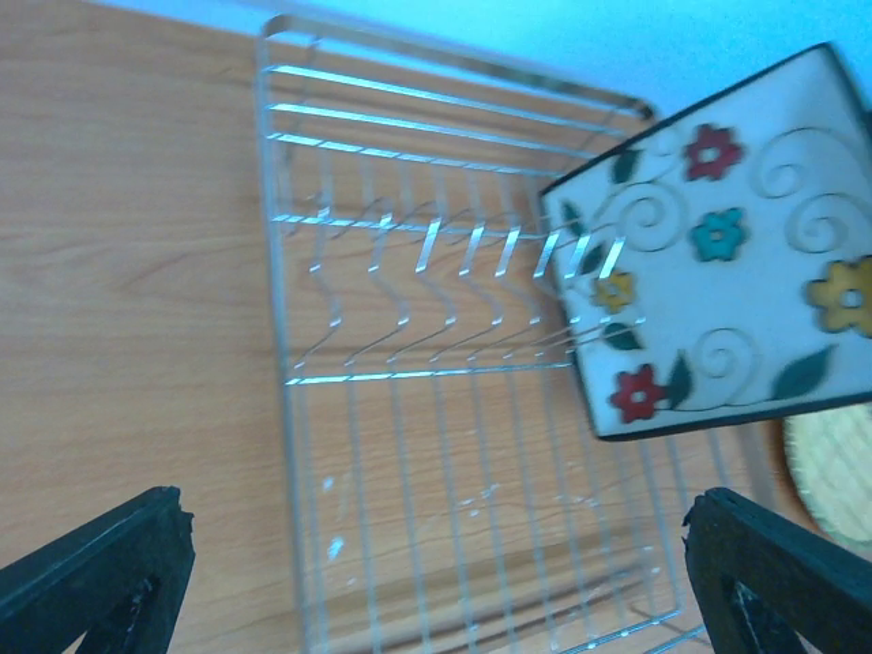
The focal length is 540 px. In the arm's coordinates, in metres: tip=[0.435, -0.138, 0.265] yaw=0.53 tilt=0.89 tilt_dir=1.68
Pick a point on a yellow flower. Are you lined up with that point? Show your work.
Yellow flower: pixel (842, 296)
Where the gripper would land if it went straight down: (248, 524)
Offset right in the picture ≈ 0.293 m
Offset up in the picture ≈ 0.123 m
Picture right, in the arm's axes = (cos(yaw), sin(yaw)) = (cos(0.53), sin(0.53)) = (0.863, 0.506)
Picture up, in the arm's axes = (-sin(yaw), cos(yaw)) = (-0.506, 0.863)
Move = offset right × picture right + offset up × picture up = 0.293 × (0.863, 0.506) + 0.123 × (-0.506, 0.863) = (0.191, 0.254) m
Goal = tip + move = (0.435, -0.138) + (0.191, 0.254) = (0.626, 0.116) m
Distance to move = √(0.191² + 0.254²) = 0.318 m
Lined up (within 0.02 m)? 0.318 ≥ 0.02, so no
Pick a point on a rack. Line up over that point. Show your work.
Rack: pixel (465, 517)
Where the gripper would land if it went straight down: (248, 524)
Offset right in the picture ≈ 0.145 m
Offset up in the picture ≈ 0.004 m
Picture right, in the arm's axes = (cos(yaw), sin(yaw)) = (cos(0.53), sin(0.53)) = (0.863, 0.506)
Picture up, in the arm's axes = (-sin(yaw), cos(yaw)) = (-0.506, 0.863)
Move = offset right × picture right + offset up × picture up = 0.145 × (0.863, 0.506) + 0.004 × (-0.506, 0.863) = (0.123, 0.077) m
Goal = tip + move = (0.435, -0.138) + (0.123, 0.077) = (0.558, -0.061) m
Distance to move = √(0.123² + 0.077²) = 0.145 m
Lined up already (within 0.02 m)? 0.145 ≥ 0.02, so no
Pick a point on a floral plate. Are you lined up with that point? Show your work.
Floral plate: pixel (713, 259)
Where the gripper would land if it went straight down: (248, 524)
Offset right in the picture ≈ 0.264 m
Offset up in the picture ≈ 0.166 m
Picture right, in the arm's axes = (cos(yaw), sin(yaw)) = (cos(0.53), sin(0.53)) = (0.863, 0.506)
Picture up, in the arm's axes = (-sin(yaw), cos(yaw)) = (-0.506, 0.863)
Move = offset right × picture right + offset up × picture up = 0.264 × (0.863, 0.506) + 0.166 × (-0.506, 0.863) = (0.144, 0.277) m
Goal = tip + move = (0.435, -0.138) + (0.144, 0.277) = (0.579, 0.139) m
Distance to move = √(0.144² + 0.277²) = 0.312 m
Lined up (within 0.02 m)? 0.312 ≥ 0.02, so no
